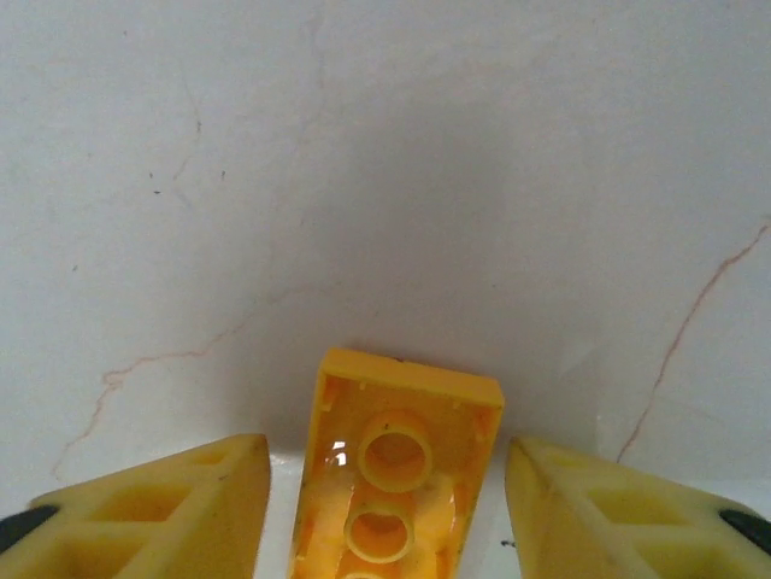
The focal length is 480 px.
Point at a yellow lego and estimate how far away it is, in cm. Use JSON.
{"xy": [402, 433], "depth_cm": 8.3}
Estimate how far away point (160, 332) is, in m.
0.10
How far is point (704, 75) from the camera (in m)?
0.08
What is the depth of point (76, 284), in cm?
9.4
